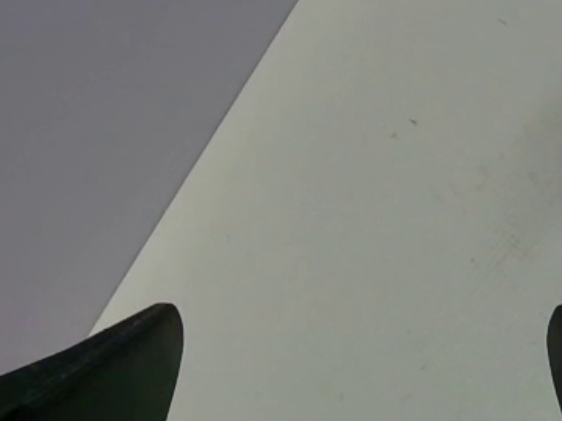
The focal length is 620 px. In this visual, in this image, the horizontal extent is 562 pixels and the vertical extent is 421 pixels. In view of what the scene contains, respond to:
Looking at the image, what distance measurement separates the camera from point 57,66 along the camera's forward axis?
466mm

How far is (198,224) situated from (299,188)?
130mm

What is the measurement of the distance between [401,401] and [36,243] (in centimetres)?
36.9

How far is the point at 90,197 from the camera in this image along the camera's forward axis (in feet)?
1.843

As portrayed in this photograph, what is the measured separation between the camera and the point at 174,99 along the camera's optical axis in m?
0.526

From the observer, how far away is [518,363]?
299mm

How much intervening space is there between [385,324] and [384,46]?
187 mm

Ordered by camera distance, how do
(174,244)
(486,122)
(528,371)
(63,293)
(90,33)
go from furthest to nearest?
1. (63,293)
2. (174,244)
3. (90,33)
4. (486,122)
5. (528,371)

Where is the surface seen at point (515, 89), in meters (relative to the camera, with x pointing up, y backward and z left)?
(0.067, -0.330, -0.130)

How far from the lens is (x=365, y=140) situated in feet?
1.352

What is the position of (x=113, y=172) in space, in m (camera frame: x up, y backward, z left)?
(0.032, -0.553, 0.142)

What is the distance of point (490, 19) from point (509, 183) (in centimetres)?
10.2

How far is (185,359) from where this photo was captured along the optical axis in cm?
52.8

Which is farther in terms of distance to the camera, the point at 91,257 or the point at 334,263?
the point at 91,257

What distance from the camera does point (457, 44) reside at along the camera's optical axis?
0.367 metres

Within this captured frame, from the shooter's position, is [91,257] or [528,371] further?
[91,257]

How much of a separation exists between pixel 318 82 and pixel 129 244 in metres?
0.269

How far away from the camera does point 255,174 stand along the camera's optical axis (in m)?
0.498

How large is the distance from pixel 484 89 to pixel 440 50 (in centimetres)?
4.6

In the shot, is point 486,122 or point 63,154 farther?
point 63,154

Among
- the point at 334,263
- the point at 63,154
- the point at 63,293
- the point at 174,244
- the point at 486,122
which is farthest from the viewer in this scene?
the point at 63,293

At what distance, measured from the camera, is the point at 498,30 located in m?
0.346

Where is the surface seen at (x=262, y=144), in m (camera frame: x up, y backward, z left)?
(0.052, -0.499, 0.014)
